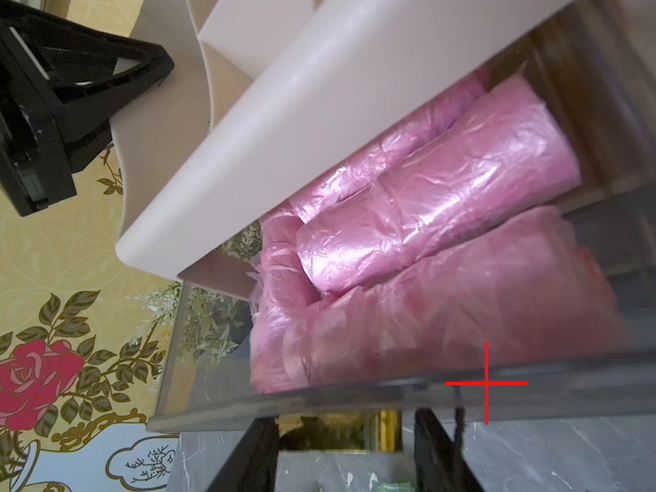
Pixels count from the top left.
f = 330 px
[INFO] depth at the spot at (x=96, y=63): 18.9 cm
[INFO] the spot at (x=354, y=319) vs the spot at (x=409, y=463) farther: the spot at (x=409, y=463)
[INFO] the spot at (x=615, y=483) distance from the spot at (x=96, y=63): 37.8 cm
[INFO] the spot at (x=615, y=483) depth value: 19.1 cm
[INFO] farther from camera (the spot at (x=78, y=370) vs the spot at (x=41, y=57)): the spot at (x=78, y=370)
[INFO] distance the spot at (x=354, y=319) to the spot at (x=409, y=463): 23.7 cm
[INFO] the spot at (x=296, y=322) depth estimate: 12.5 cm
